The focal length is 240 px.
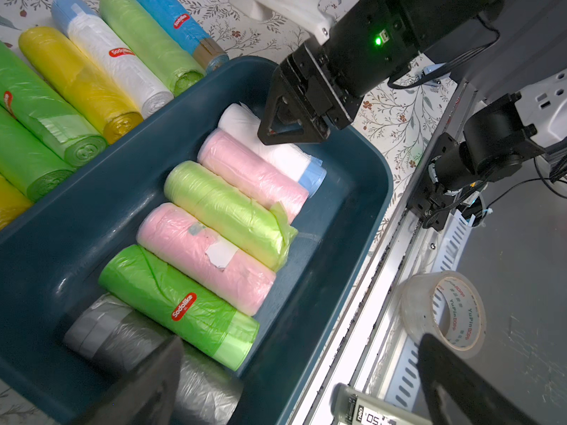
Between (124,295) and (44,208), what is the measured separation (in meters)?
0.09

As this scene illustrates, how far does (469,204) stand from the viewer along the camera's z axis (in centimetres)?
41.6

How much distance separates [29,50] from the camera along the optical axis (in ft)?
0.87

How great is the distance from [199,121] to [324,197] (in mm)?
186

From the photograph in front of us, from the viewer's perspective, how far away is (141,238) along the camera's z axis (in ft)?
0.74

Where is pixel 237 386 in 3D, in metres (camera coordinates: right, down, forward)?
(-0.041, 0.146, 0.217)

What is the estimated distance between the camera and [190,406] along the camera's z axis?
0.20 metres

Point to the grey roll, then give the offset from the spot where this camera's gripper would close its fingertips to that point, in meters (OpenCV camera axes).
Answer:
(124, 338), offset (-0.136, 0.047, 0.108)

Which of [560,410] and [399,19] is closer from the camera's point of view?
[399,19]

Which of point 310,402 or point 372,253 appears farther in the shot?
point 372,253

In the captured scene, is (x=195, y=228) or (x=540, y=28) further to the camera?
(x=540, y=28)

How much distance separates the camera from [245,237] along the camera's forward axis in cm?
24.3

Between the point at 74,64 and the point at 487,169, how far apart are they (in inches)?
20.14

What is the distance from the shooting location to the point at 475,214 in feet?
1.36

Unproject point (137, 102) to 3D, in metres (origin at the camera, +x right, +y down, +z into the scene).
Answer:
(-0.164, -0.116, 0.279)

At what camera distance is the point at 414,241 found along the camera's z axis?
14.41 inches

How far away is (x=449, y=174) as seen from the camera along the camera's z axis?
0.37 meters

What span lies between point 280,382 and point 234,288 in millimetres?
88
